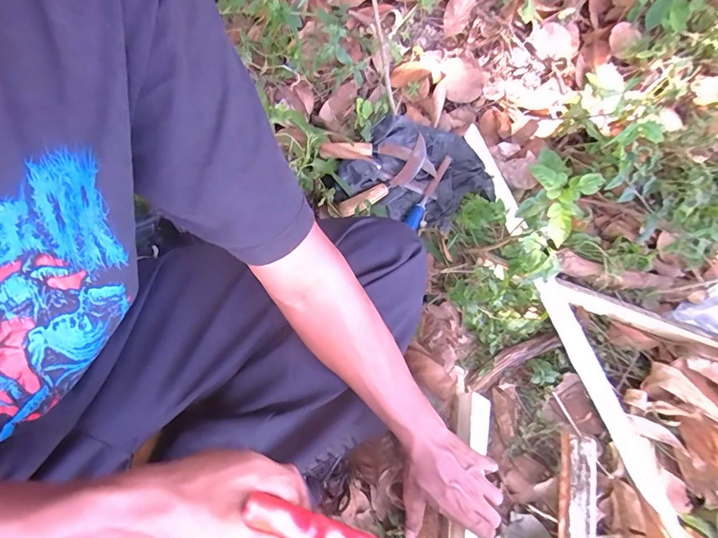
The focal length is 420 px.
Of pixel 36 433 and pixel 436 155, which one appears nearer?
pixel 36 433

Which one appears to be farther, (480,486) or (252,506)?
(480,486)

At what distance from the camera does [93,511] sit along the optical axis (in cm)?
22.9

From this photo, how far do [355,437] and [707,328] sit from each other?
2.056ft

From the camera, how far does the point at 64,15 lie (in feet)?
0.630

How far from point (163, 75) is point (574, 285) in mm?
703

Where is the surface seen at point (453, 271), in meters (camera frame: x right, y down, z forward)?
(0.149, 0.004, 0.701)

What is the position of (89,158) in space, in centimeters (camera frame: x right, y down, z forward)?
(-16.3, -6.6, 23.6)

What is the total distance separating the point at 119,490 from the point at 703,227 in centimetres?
74.7

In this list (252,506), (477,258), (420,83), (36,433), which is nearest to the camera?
(252,506)

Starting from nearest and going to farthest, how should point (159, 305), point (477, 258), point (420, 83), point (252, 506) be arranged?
point (252, 506), point (159, 305), point (477, 258), point (420, 83)

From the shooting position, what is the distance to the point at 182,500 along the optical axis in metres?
0.240

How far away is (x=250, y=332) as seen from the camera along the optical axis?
0.450m

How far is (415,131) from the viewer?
29.74 inches

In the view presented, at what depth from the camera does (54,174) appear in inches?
9.34

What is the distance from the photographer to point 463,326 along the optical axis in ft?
2.272

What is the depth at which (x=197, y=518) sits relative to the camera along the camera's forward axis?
24.0cm

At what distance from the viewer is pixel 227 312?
0.440 metres

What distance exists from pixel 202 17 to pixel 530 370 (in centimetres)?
63.7

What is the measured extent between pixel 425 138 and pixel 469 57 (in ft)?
0.819

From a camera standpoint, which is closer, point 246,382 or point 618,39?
point 246,382

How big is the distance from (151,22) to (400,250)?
12.42 inches

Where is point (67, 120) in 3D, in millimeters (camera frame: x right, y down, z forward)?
(-166, -85, 222)
